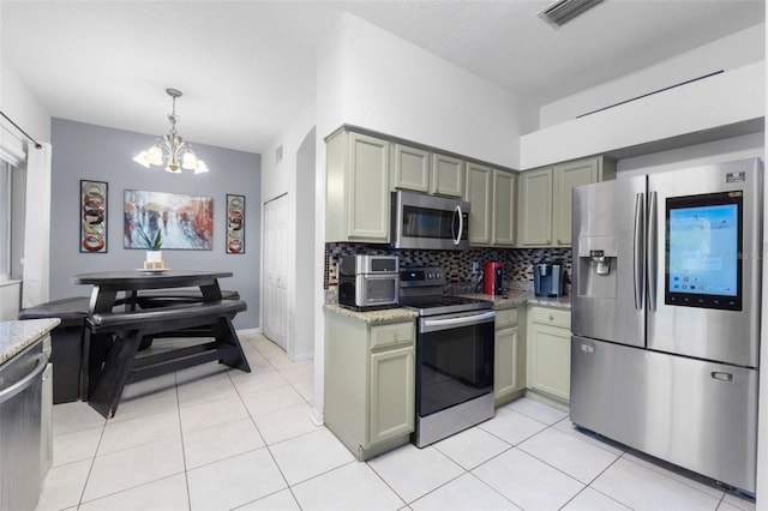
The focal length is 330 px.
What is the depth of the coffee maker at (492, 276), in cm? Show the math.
Edge pixels: (492, 261), (492, 295)
Physical span ≈ 33.2 cm
Span in pixels = 295 − 261 = 34 px
Distance = focal length × physical span ÷ span in pixels = 330 × 33.2 ÷ 34 = 322.2 cm
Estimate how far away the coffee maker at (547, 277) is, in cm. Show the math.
Edge pixels: (549, 261), (549, 297)
Physical span ≈ 33.2 cm
Span in pixels = 297 − 261 = 36 px
Distance = focal length × physical span ÷ span in pixels = 330 × 33.2 ÷ 36 = 304.3 cm
